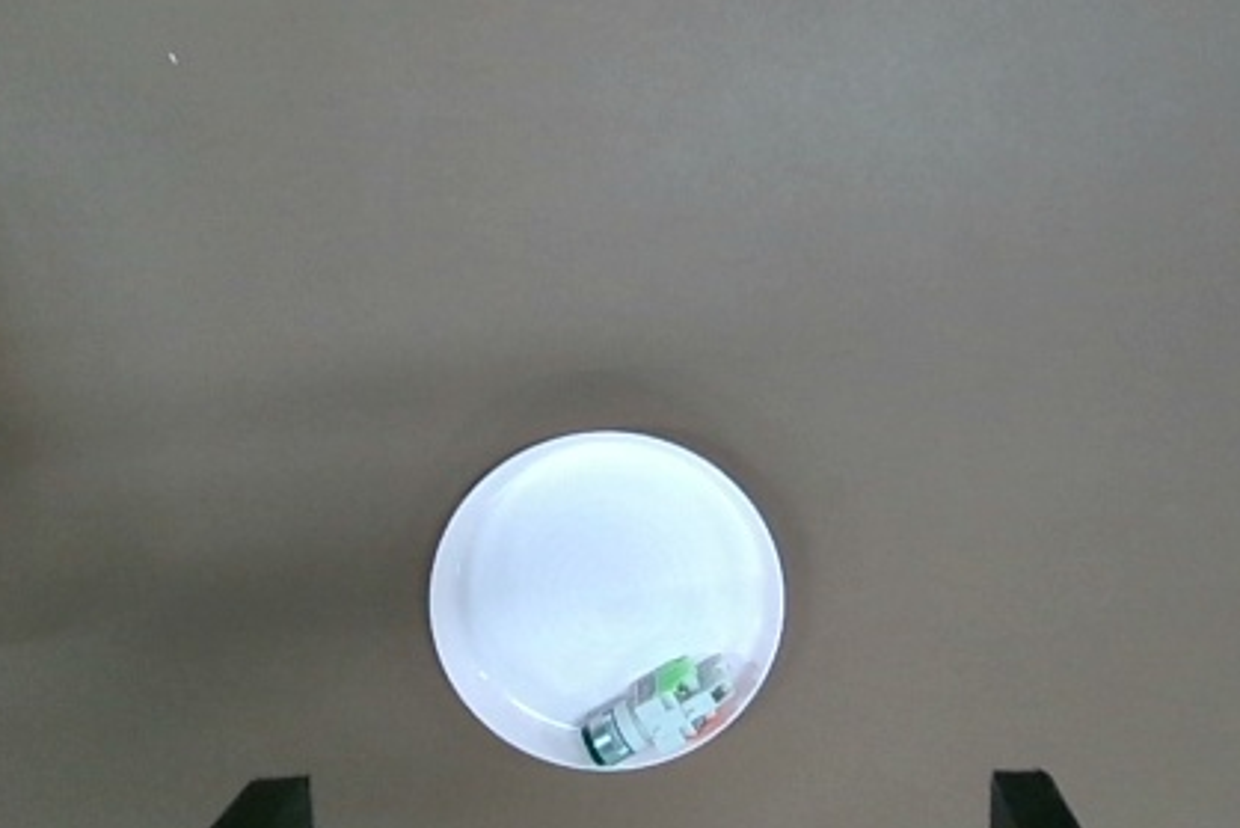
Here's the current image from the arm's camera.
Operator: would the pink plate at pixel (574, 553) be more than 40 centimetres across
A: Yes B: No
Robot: B
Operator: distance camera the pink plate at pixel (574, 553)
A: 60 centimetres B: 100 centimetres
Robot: A
